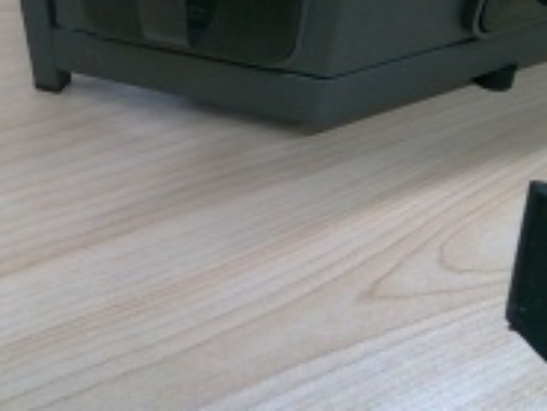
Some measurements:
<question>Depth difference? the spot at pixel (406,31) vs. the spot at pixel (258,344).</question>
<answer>Estimated 66 mm.</answer>
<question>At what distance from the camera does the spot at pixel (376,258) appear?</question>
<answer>It's 214 mm away.</answer>
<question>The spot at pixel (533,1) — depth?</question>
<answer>I'd say 279 mm.</answer>
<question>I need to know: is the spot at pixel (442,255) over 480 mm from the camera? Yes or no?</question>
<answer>no</answer>
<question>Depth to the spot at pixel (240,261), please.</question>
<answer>Around 205 mm.</answer>
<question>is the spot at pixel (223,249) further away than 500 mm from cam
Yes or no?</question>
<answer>no</answer>
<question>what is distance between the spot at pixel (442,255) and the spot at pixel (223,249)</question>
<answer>I'd say 70 mm.</answer>
